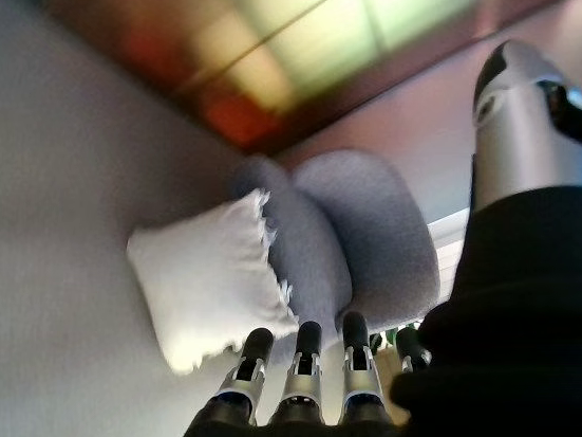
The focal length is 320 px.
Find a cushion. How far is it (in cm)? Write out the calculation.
Position in the image: (204, 279)
Endpoints: (148, 306), (271, 265)
Span in the image = sqrt((271 - 148)**2 + (306 - 265)**2) = 130 px
Actual span ~ 34.8 cm
Depth = focal length * actual span / span in the image = 320 * 34.8 / 130 = 85.7 cm
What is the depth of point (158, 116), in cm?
122.9
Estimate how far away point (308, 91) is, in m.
1.544
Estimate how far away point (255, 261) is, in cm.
84.3
